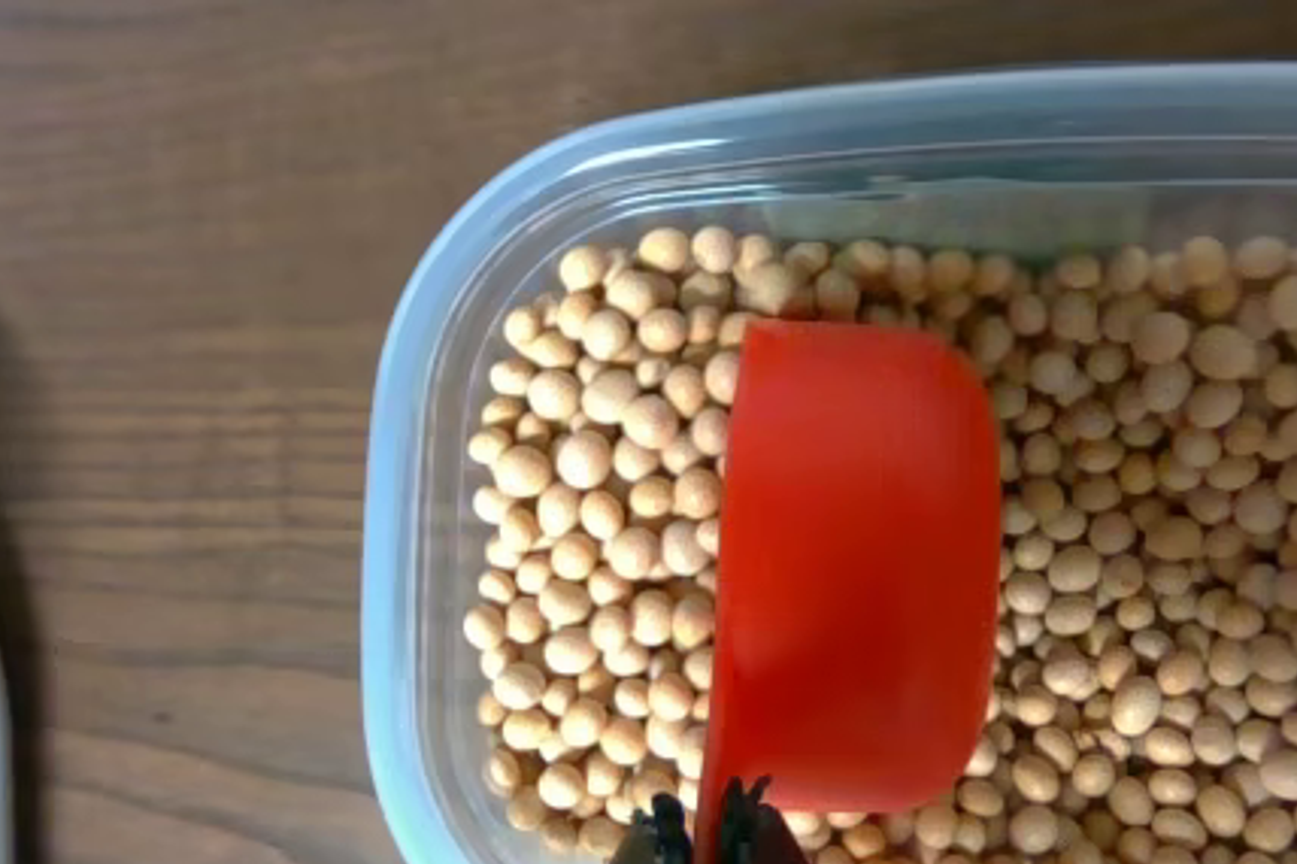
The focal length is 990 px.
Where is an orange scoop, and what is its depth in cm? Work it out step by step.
Pixel: (862, 480)
Opposite edges: (839, 812), (877, 328)
Size in the image = √((877 − 839)² + (812 − 328)²) = 485 px
Real size ≈ 5.5 cm
Depth = focal length × real size ÷ size in the image = 990 × 5.5 ÷ 485 = 11.2 cm
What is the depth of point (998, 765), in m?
0.139
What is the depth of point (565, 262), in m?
0.131
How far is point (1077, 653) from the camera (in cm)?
13.2
